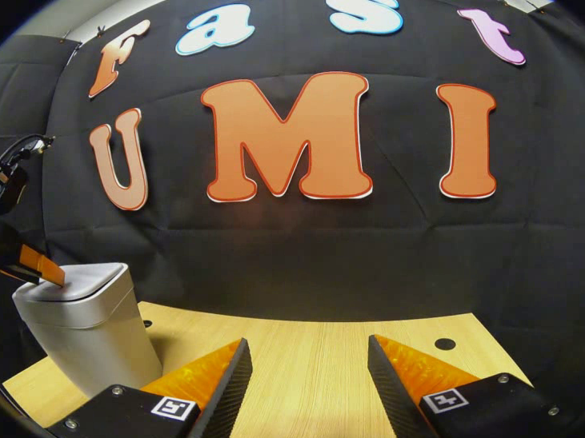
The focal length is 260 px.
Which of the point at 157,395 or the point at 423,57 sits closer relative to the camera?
the point at 157,395

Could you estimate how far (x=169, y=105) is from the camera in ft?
1.734

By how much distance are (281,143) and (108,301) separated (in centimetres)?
45.0

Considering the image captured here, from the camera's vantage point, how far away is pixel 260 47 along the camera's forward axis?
0.465 metres

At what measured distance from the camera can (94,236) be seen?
2.160ft

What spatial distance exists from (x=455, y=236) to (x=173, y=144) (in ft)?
2.325

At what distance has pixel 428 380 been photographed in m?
0.078

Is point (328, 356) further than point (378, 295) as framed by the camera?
No

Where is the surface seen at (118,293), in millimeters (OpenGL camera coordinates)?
(-282, -132, -325)

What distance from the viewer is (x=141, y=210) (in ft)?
1.992

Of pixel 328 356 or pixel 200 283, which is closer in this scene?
pixel 328 356

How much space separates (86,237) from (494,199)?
120.2 centimetres

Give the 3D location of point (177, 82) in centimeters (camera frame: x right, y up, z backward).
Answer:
(-29.2, 39.4, -51.3)

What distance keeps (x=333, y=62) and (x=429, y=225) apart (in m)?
0.454

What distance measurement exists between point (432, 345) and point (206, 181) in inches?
27.02

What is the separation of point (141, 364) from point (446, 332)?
68.8cm

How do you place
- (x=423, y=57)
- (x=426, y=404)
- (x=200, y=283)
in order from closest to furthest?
(x=426, y=404) < (x=423, y=57) < (x=200, y=283)

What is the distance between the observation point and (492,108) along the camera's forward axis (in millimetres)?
399

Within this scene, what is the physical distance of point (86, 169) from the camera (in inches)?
23.44

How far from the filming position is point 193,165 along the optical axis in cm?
55.2

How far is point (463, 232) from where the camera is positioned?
493mm

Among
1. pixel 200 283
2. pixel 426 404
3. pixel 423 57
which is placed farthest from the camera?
pixel 200 283

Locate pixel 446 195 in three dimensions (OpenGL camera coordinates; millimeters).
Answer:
(329, 61, -478)
